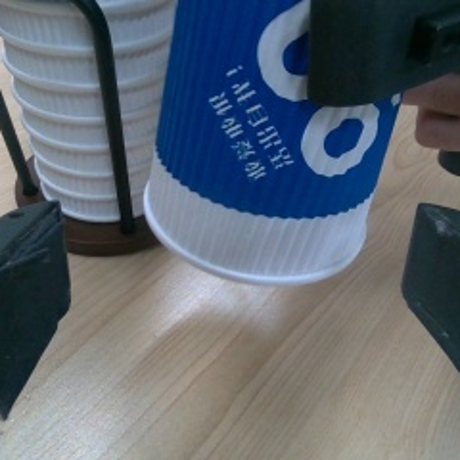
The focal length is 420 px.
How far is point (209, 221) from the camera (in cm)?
11.7
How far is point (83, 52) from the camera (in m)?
0.154
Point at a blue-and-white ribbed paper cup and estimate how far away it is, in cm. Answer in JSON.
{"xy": [265, 167], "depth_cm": 10.5}
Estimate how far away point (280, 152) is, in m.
0.103
